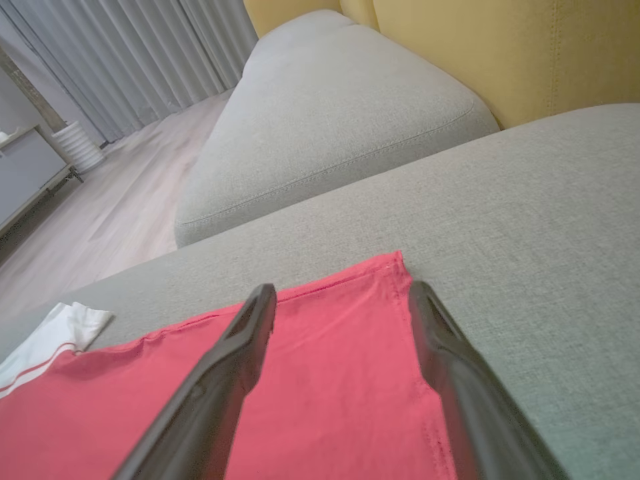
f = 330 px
the point at <128, 330> distance from viewpoint: 28 centimeters.
the point at <32, 115> z-depth: 277 centimeters.
nearest to cam (the point at <177, 329>|the point at <615, 394>): The point at <615, 394>.
